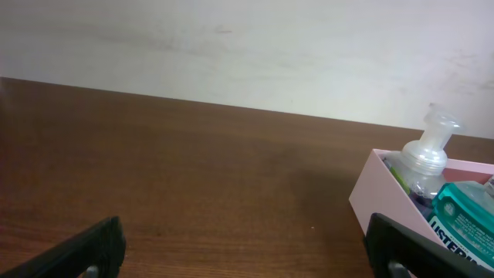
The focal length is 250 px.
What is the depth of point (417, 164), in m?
0.27
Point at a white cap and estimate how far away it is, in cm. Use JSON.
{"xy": [424, 157], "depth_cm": 26.4}
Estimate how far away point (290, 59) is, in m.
0.57
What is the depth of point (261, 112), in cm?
62.3
